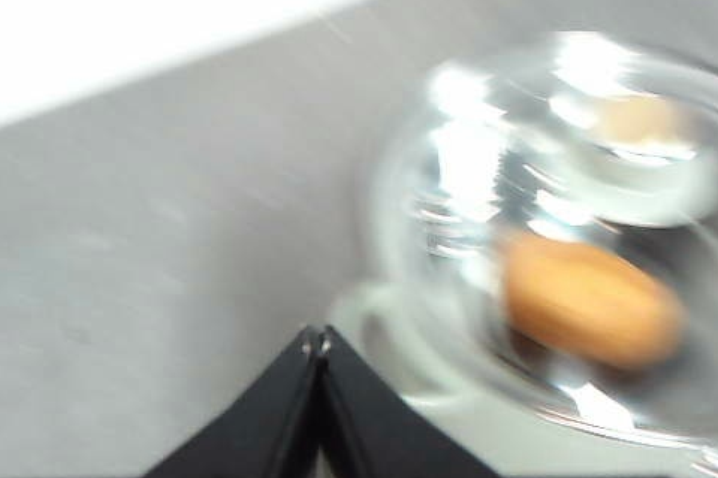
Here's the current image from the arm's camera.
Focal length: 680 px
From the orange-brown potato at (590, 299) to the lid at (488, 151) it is 10.3 cm.
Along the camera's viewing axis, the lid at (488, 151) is 40.2 cm out.
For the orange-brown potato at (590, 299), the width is 6.0 cm.
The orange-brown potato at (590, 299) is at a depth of 35.3 cm.
